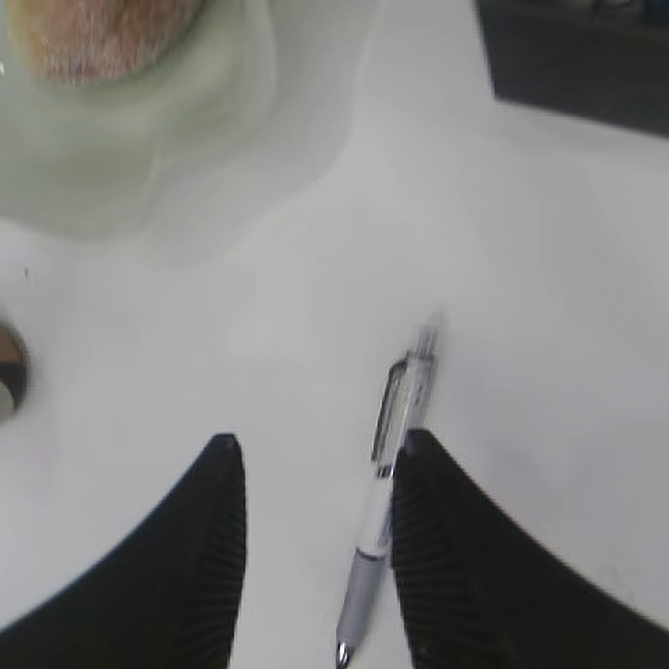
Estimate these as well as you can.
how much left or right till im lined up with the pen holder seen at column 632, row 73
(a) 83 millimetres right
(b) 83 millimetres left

a

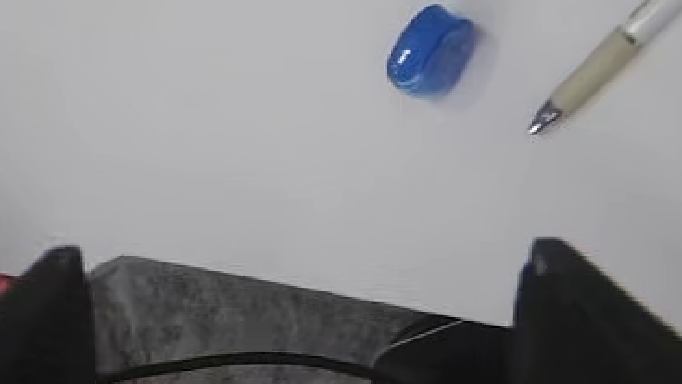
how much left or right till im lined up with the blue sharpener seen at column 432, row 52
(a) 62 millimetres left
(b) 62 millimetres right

b

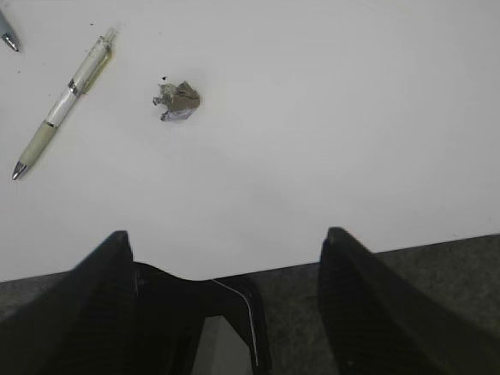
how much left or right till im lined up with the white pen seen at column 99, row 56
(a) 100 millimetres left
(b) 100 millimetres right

a

